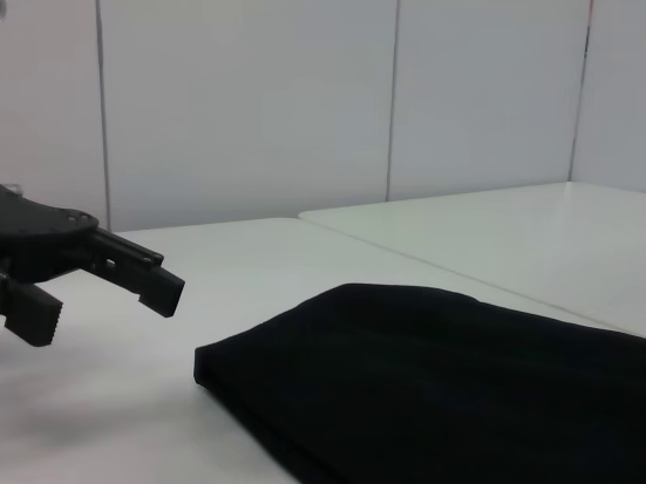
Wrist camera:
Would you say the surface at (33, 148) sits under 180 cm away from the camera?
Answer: Yes.
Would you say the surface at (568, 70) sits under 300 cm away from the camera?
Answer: Yes.
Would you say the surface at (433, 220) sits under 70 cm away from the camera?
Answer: No.
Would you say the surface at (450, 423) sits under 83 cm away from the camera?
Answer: Yes.
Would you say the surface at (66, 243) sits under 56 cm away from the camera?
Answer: Yes.
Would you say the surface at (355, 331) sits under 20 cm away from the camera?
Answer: No.
